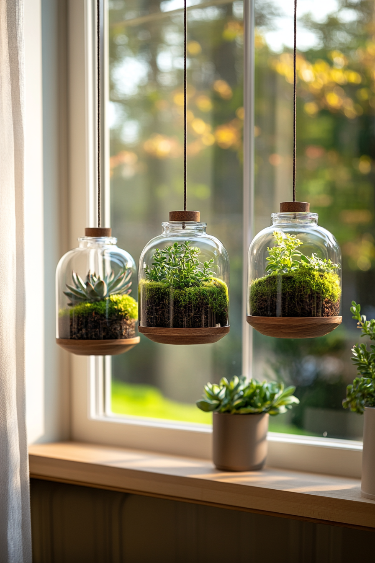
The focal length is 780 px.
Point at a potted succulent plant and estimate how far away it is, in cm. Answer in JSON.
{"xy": [244, 419], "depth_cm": 110.7}
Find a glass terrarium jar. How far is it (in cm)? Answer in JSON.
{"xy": [294, 277], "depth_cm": 91.0}
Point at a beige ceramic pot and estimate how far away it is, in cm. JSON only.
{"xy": [240, 441], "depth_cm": 111.4}
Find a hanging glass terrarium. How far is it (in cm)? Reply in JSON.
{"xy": [96, 286], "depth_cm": 101.1}
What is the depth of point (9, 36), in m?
1.081
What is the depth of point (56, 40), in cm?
128.7
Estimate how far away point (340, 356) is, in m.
1.138
